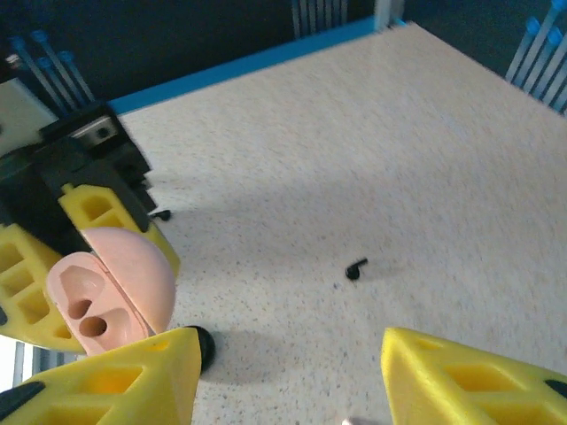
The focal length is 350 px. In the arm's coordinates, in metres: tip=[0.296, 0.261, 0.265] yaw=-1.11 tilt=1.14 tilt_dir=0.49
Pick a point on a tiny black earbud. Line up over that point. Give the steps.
Tiny black earbud: at (356, 268)
Going straight down, the gripper lands: below the image
Gap right in the image ≈ 0.057 m
Gap up in the image ≈ 0.159 m
Image right, in the arm's axes = (cos(yaw), sin(yaw)) = (cos(-1.11), sin(-1.11)) = (0.445, -0.896)
Image up, in the arm's axes = (-sin(yaw), cos(yaw)) = (0.896, 0.445)
Move = gap right × image right + gap up × image up = 0.057 × (0.445, -0.896) + 0.159 × (0.896, 0.445) = (0.168, 0.020) m
Goal = tip + move = (0.296, 0.261) + (0.168, 0.020) = (0.464, 0.281) m
Length of the move = √(0.168² + 0.020²) = 0.169 m
Lined up already (within 0.02 m)? 0.169 ≥ 0.02, so no
